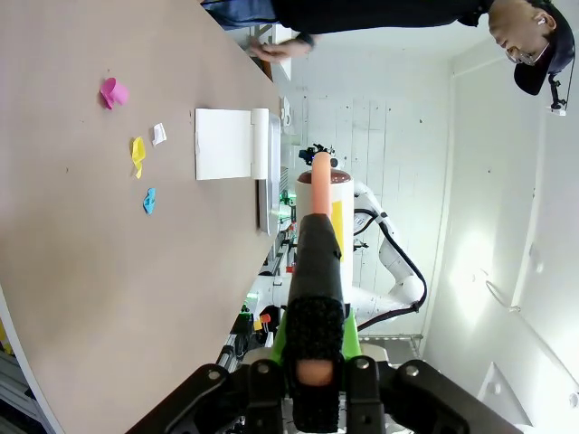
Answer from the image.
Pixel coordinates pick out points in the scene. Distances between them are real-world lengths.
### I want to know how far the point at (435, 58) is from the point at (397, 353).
394 cm

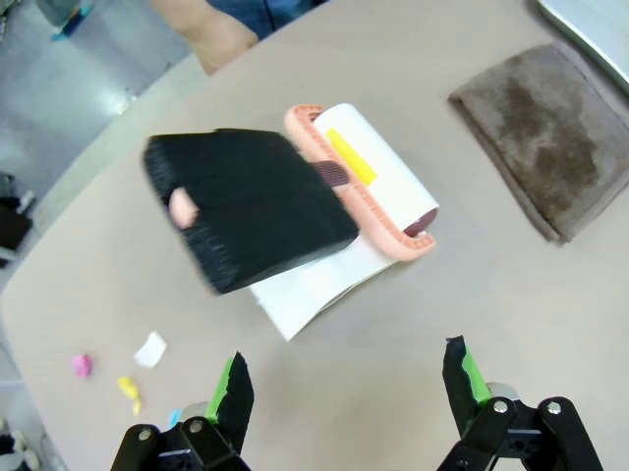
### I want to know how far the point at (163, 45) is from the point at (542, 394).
222 cm

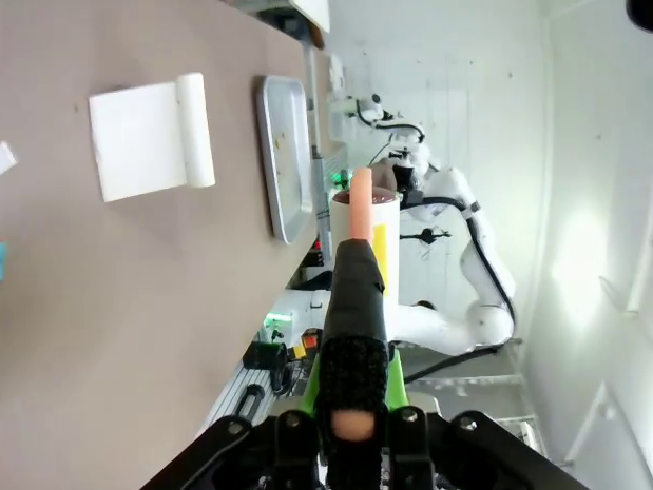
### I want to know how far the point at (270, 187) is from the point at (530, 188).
352 cm

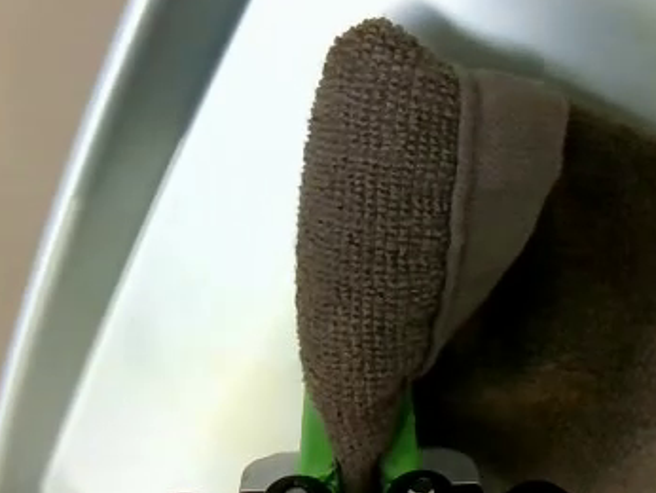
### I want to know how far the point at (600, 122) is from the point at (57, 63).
15 cm

